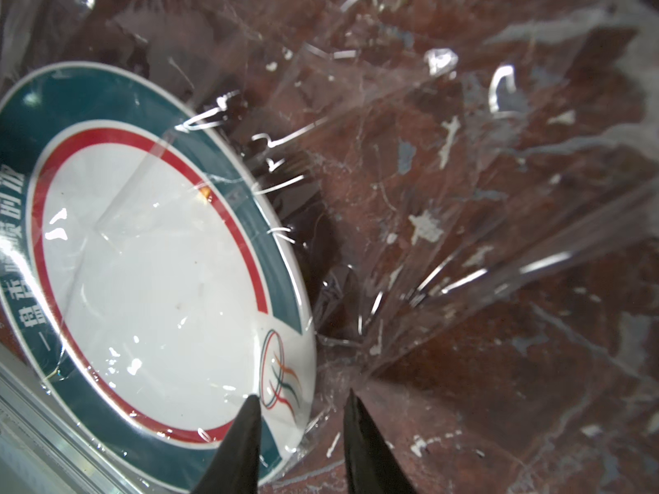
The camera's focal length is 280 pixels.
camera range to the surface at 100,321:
135 mm.
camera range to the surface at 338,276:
101 mm.
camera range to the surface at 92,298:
132 mm.
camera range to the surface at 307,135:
91 mm.
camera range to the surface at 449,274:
92 mm.
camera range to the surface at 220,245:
102 mm.
